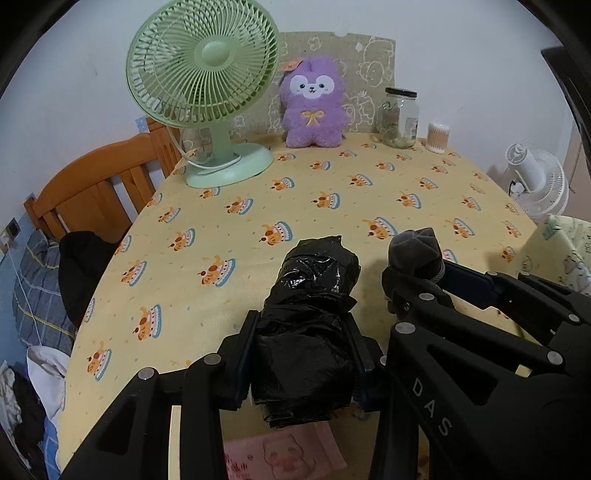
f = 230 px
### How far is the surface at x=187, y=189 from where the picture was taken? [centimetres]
Around 35.5 cm.

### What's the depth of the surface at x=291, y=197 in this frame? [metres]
It's roughly 0.301 m from the lens.

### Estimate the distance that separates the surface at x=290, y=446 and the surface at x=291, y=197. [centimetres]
Close to 27.9 cm.

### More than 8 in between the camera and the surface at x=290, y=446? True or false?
false

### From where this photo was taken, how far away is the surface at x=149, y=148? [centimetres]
Approximately 45.6 cm.

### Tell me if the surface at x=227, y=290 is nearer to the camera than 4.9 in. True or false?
false

